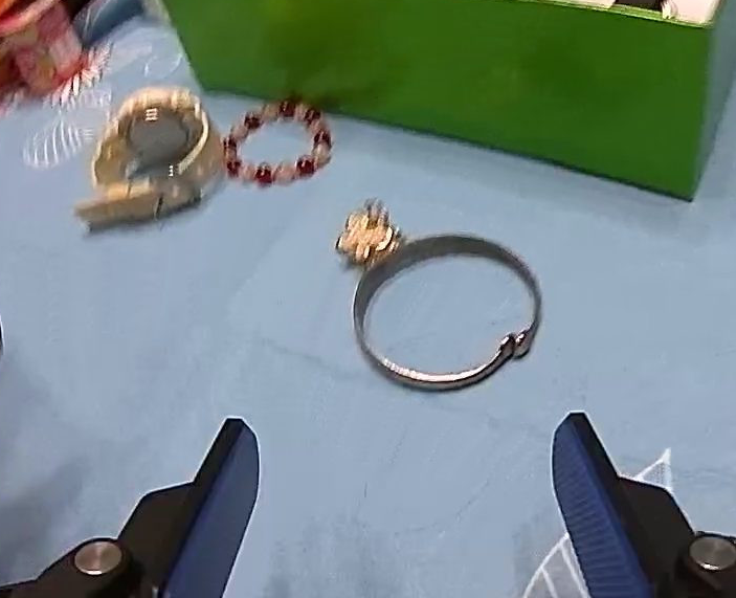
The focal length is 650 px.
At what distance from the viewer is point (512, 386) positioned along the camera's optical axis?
7.44 inches

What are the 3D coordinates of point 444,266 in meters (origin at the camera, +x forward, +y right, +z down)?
(0.225, 0.027, -0.011)

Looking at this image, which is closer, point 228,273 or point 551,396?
point 551,396

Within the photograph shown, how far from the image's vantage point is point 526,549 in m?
0.16

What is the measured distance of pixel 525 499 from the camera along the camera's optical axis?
0.544ft

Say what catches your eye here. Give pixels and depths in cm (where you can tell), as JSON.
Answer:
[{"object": "silver bangle", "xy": [447, 308]}, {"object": "cream watch", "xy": [154, 156]}, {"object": "green box", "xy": [484, 67], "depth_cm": 22.6}, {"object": "flower charm", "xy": [371, 237], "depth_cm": 22.5}, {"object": "red bead bracelet", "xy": [280, 140]}]

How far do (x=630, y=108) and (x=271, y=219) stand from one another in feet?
0.48

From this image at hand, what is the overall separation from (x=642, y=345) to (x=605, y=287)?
0.085ft

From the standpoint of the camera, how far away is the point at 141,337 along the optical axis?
237 millimetres

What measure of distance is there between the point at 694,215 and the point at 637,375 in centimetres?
7.4

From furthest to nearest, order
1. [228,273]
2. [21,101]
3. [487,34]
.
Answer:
[21,101] → [228,273] → [487,34]

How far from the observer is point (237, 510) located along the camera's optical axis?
0.356ft

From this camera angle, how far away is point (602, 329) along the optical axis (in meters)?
0.19

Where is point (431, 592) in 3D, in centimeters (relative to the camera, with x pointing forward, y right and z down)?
(15.5, 1.6, 7.7)

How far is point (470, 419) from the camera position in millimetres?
186

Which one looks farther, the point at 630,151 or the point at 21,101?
the point at 21,101

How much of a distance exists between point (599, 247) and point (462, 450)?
8.9cm

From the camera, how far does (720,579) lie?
2.67 inches
